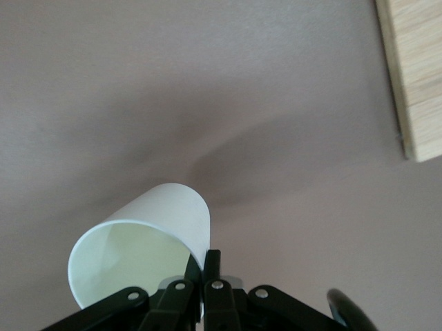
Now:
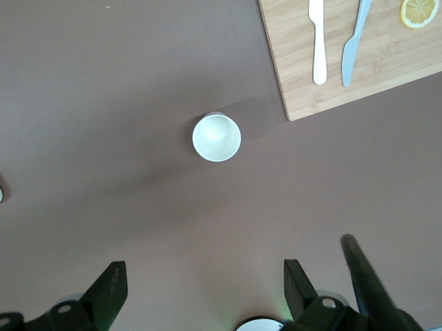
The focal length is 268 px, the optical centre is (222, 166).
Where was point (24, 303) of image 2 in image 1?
out of view
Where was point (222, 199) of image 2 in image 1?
hidden
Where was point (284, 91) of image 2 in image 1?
[411, 103]
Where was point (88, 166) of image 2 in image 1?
[35, 264]
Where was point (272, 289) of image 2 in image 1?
out of view
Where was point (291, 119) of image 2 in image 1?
[418, 159]
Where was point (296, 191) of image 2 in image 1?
[415, 282]
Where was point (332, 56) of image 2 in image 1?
out of view
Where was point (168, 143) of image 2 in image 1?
hidden
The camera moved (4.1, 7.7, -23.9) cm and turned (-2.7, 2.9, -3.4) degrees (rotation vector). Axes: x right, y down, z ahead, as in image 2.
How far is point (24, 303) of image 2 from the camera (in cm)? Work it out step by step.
Match in image 1: out of view, so can't triangulate
Depth ~ 62.5 cm
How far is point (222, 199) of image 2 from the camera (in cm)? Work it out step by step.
Match in image 1: hidden, so can't triangulate
Depth ~ 55.2 cm
